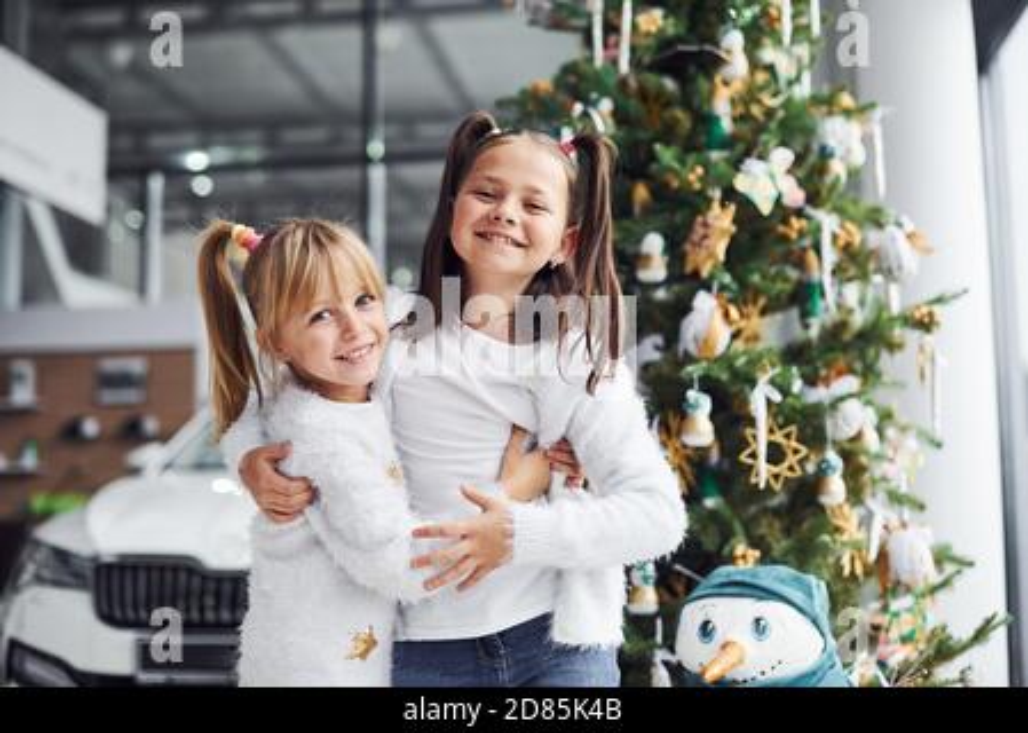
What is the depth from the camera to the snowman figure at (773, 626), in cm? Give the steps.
Edges: (674, 645), (837, 645)
True size across the view ≈ 21.0 cm
Size in pixels = 837 - 674 = 163 px
Focal length ≈ 1100 px
Distance = focal length · true size / size in pixels = 1100 · 21.0 / 163 = 141.7 cm
